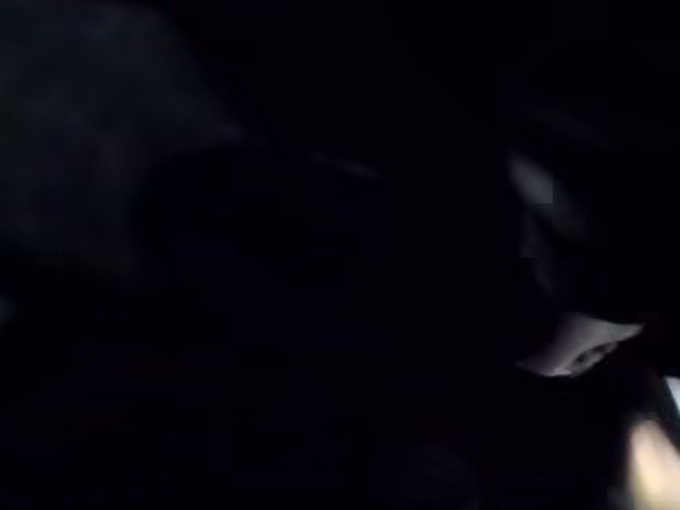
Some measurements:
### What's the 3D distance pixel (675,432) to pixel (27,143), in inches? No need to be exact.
I'd say 3 inches.

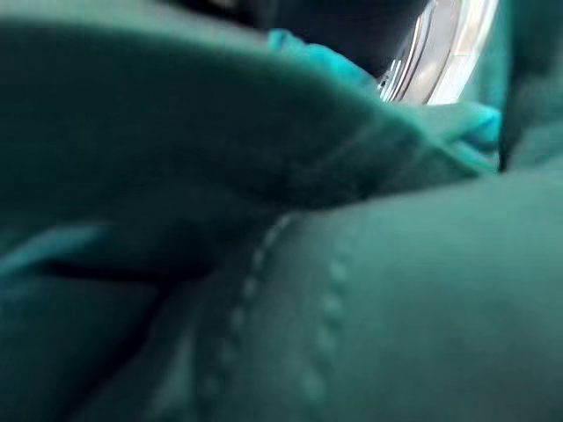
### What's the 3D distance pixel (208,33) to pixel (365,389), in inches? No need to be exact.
I'd say 3 inches.

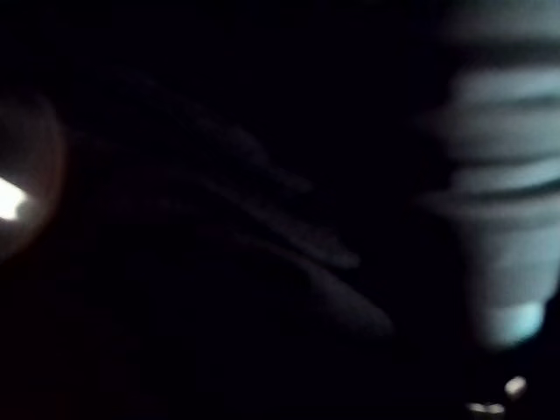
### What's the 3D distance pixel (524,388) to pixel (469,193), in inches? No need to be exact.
I'd say 2 inches.

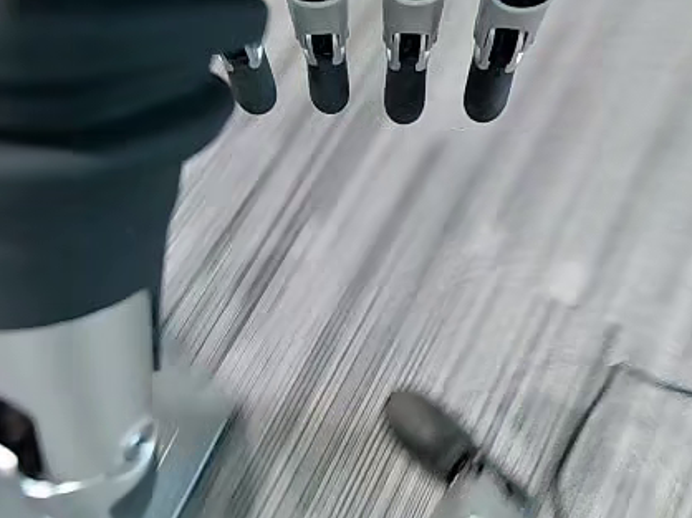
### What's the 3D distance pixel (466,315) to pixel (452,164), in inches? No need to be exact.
I'd say 7 inches.

